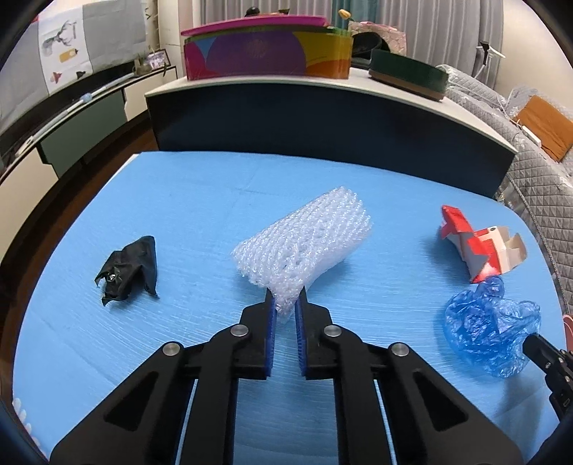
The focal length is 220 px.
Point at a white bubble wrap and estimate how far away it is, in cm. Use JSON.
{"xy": [304, 239], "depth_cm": 11.9}
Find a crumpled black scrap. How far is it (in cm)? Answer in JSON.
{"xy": [129, 270], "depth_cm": 12.8}
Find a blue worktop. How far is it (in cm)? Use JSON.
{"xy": [186, 200], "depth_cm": 21.2}
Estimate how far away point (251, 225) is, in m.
0.19
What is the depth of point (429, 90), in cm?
23.5
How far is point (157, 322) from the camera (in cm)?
12.9
